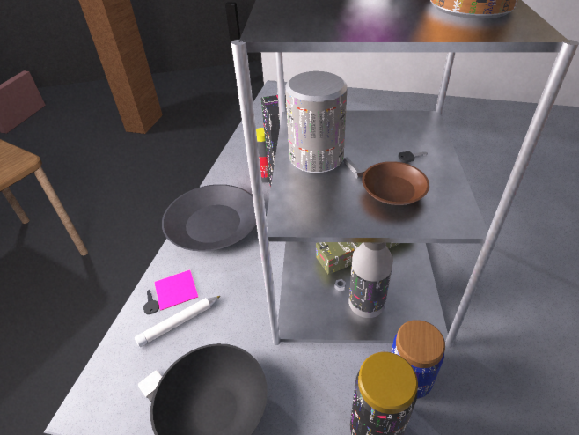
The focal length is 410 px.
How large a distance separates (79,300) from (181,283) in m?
1.059

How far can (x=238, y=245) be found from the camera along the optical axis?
757 millimetres

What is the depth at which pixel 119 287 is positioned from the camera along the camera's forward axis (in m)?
1.597

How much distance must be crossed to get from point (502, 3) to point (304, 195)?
284 millimetres

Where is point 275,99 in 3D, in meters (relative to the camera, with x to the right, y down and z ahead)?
(-0.024, -0.210, 0.728)

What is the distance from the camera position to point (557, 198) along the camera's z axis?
0.805 metres

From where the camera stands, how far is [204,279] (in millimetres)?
705

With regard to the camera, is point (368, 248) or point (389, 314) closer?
point (368, 248)

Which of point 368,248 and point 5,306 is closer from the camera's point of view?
point 368,248

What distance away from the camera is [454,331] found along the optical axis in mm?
564

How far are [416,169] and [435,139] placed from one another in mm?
104

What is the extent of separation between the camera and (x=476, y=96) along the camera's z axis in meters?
1.106

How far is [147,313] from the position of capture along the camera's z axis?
0.660m

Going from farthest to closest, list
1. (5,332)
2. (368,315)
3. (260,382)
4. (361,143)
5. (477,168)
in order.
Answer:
(5,332) > (477,168) > (368,315) > (361,143) > (260,382)

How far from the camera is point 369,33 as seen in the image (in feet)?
1.040

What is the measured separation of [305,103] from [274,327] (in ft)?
0.997

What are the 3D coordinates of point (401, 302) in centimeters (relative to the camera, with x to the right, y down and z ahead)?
(17.5, 13.2, 64.3)
